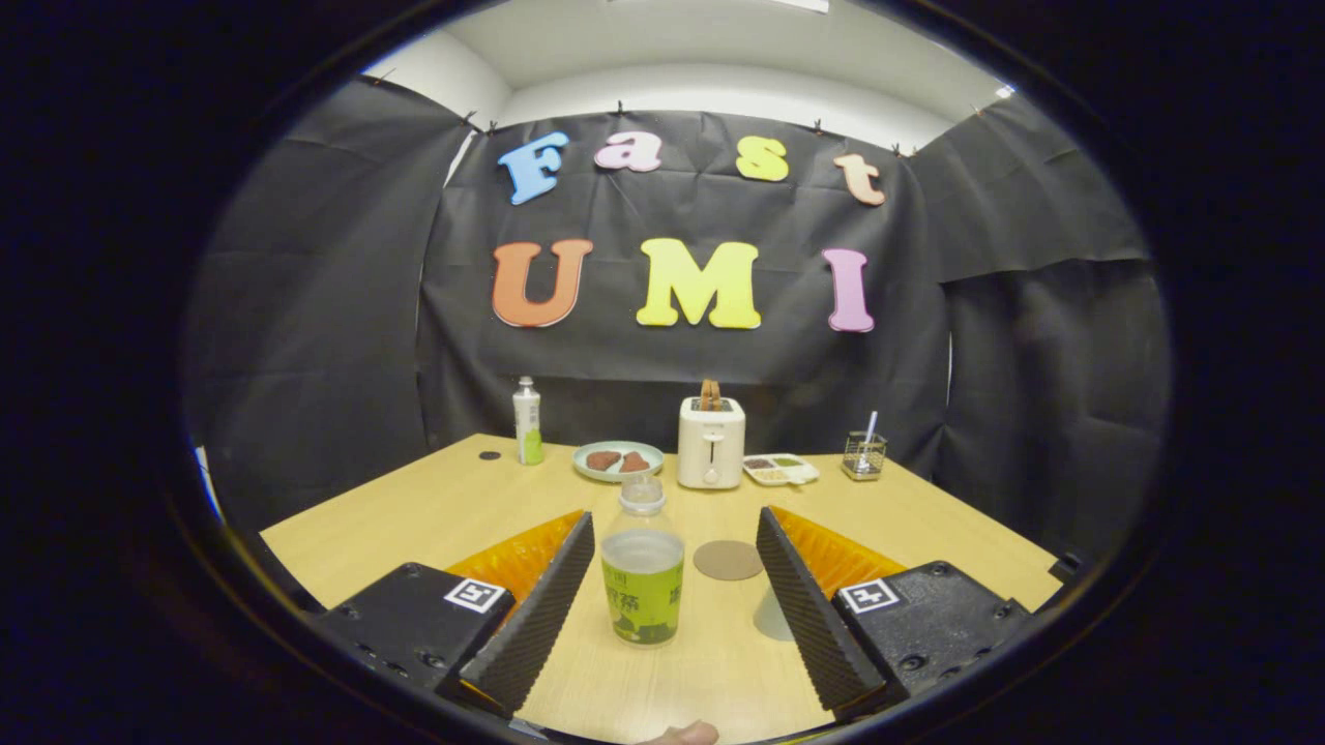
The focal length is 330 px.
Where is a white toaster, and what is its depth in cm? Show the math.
Location: (710, 443)
Edge pixels: (679, 441), (743, 445)
Size in the image = sqrt((743 - 679)^2 + (445 - 441)^2) = 64 px
True size ≈ 11.8 cm
Distance = focal length * true size / size in the image = 330 * 11.8 / 64 = 60.8 cm
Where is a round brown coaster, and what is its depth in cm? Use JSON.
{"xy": [728, 560], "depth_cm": 34.9}
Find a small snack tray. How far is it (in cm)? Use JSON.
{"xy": [781, 470], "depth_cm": 65.8}
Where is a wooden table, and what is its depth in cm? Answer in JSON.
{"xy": [414, 517], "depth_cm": 32.9}
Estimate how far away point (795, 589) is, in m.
0.08
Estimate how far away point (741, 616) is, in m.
0.24
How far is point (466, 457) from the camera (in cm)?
64.2
